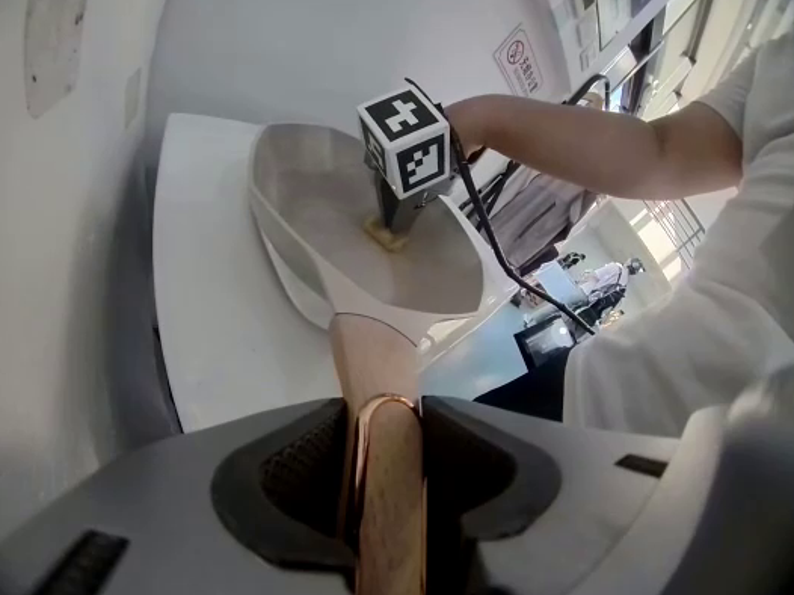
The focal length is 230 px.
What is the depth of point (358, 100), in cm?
36.7
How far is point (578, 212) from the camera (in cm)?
78.1
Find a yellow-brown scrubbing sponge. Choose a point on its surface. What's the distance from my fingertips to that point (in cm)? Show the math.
Where the fingertips would meet: pixel (401, 386), depth ≈ 11.0 cm
Yellow-brown scrubbing sponge: pixel (393, 243), depth ≈ 35.0 cm
Ahead = object depth - fingertip depth = 35.0 - 11.0 = 24.0 cm
Right of the fingertips ≈ 0.4 cm
Down from the fingertips ≈ -11.3 cm
Total distance = sqrt(ahead^2 + right^2 + down^2) = sqrt(24.0^2 + 0.4^2 + (-11.3)^2) = 26.5 cm
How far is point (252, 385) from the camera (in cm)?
13.7
